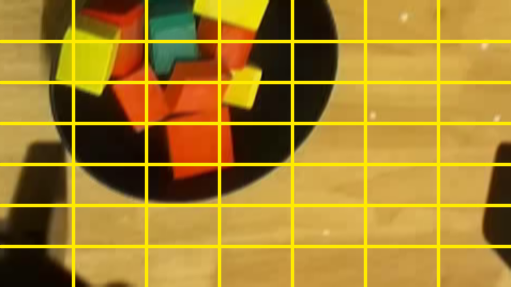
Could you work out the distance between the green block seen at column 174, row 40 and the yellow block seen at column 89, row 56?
Roughly 5.8 centimetres in a straight line.
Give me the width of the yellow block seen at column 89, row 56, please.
About 3.1 centimetres across.
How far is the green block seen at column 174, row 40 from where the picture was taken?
Approximately 48.1 centimetres.
